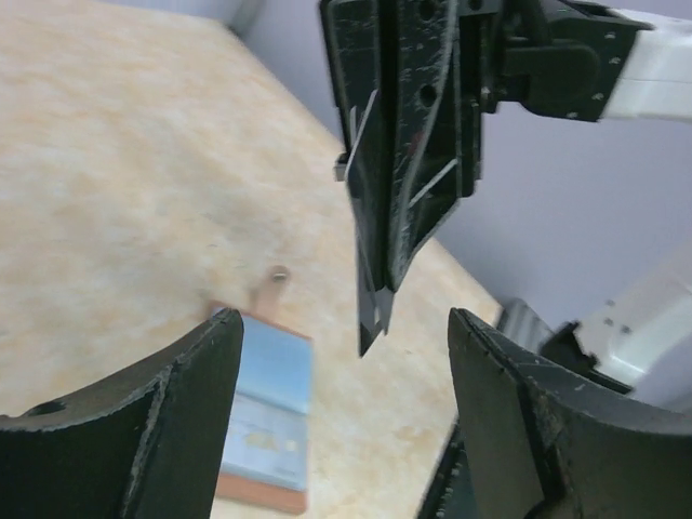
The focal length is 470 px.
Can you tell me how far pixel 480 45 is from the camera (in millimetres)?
214

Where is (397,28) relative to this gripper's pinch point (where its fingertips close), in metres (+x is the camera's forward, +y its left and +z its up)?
(0.045, -0.022, 0.115)

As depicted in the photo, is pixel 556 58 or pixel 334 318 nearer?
pixel 556 58

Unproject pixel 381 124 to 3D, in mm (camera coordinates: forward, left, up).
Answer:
(199, -15, 57)

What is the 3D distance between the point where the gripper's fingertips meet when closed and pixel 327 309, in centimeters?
35.4

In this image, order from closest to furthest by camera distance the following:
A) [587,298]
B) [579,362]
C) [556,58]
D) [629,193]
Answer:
[556,58] < [579,362] < [629,193] < [587,298]

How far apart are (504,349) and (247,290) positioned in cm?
36.6

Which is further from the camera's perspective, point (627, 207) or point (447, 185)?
point (627, 207)

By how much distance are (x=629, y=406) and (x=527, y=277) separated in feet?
2.562

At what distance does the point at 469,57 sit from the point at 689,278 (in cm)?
31.7

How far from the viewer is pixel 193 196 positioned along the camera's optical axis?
0.488 m

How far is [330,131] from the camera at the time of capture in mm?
867

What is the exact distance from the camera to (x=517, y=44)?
0.257m

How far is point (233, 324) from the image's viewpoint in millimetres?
139

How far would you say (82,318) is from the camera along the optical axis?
0.331 meters

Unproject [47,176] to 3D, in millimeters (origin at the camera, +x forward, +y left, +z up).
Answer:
(390, 253, 70)

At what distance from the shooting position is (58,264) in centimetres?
34.7

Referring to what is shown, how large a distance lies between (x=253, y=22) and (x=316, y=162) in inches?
14.76

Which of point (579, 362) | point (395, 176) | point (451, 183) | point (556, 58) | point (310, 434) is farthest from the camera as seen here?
point (579, 362)

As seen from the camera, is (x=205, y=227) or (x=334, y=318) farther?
(x=334, y=318)

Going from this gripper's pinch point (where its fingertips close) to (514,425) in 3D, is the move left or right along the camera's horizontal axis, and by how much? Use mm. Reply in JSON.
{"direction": "right", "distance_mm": 34}

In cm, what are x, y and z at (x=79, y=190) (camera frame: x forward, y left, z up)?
(40.2, 23.2, 6.0)

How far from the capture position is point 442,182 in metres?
0.232

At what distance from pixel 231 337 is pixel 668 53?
0.292 meters

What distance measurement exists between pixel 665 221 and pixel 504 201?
0.765 ft

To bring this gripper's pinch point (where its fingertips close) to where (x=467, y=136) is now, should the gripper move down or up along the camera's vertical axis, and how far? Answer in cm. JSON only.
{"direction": "up", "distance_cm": 7.9}

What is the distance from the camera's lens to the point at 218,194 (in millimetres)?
517
